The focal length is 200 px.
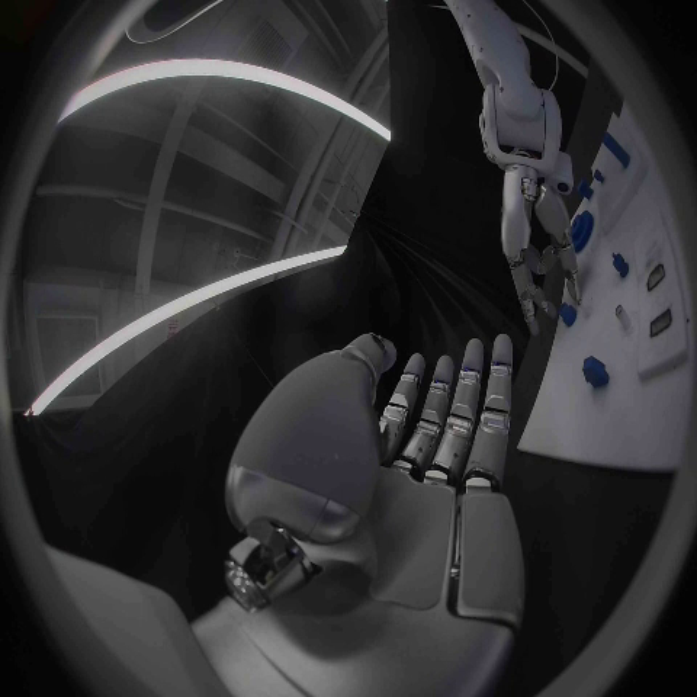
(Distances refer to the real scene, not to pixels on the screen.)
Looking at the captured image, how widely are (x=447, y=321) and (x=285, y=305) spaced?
904mm

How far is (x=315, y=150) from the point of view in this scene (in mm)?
2072

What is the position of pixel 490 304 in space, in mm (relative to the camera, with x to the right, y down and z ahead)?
(888, -233, 1092)

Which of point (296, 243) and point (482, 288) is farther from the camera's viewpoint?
point (296, 243)

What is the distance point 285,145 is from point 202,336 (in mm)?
2072

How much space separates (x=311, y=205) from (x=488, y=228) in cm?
232.1

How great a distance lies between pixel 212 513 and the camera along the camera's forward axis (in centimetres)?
41.6

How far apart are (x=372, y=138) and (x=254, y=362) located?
351.4 cm

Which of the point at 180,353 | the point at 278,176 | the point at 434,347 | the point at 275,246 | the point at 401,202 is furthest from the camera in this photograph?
the point at 275,246

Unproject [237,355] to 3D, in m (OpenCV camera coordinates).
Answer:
(-0.449, 0.018, 0.711)

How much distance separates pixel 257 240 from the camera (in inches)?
87.41

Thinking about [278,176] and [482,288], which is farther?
[278,176]

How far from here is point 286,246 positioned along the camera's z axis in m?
2.621

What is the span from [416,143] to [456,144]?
1.024 feet

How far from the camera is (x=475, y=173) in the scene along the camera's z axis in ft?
3.384

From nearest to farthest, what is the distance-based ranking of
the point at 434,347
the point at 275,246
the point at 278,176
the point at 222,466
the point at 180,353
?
1. the point at 222,466
2. the point at 180,353
3. the point at 434,347
4. the point at 278,176
5. the point at 275,246

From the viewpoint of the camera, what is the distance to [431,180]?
1196 millimetres

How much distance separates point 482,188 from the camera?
3.384 ft

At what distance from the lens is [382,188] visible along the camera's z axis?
1379 millimetres

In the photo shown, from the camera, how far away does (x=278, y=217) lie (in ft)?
7.350

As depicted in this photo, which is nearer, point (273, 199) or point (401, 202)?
point (401, 202)

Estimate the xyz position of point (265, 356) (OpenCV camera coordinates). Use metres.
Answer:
(-0.347, 0.023, 0.757)

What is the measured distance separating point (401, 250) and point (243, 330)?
109.1 cm
